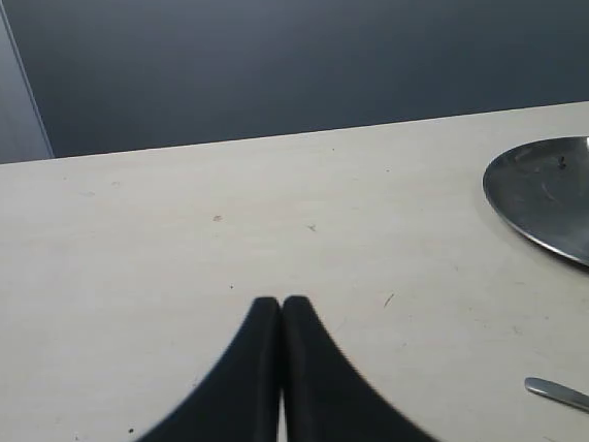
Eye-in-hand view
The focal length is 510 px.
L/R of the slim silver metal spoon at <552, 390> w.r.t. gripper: Right
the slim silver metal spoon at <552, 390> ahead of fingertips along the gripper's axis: 6.0 inches
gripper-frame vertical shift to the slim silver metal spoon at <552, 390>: Down by 5.8 inches
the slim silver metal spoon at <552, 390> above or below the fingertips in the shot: Below
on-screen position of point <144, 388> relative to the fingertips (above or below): Below
